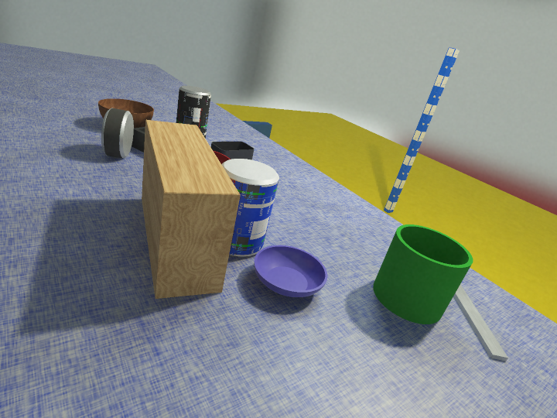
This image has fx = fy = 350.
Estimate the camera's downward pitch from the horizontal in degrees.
26°.
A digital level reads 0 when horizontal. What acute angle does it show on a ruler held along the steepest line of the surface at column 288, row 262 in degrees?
35°.
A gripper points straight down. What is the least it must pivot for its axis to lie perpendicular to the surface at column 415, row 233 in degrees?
90°.
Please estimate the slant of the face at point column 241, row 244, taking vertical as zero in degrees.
0°.
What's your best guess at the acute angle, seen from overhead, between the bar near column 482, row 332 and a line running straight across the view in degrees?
87°.
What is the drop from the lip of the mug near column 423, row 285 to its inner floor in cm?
8 cm.
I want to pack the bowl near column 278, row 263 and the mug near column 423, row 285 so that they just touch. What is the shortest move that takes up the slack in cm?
7 cm.
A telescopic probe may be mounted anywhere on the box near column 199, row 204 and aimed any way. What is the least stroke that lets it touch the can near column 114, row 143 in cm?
13 cm.
